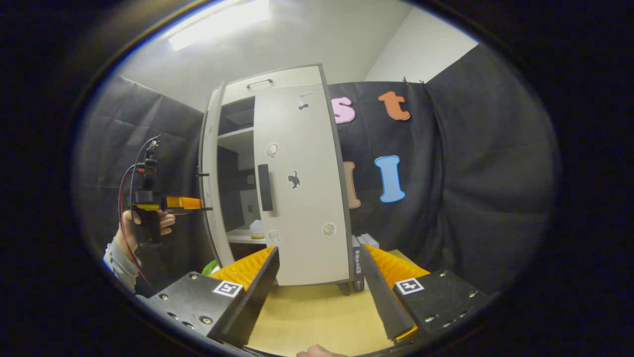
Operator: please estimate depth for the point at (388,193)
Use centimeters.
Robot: approx. 91.4cm
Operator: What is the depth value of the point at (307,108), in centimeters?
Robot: approx. 49.0cm
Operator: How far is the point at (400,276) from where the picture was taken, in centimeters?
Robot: approx. 7.9cm
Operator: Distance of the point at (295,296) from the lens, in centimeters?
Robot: approx. 49.6cm
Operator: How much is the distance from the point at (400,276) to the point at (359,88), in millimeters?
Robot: approx. 1229mm
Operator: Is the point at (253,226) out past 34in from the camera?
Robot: no
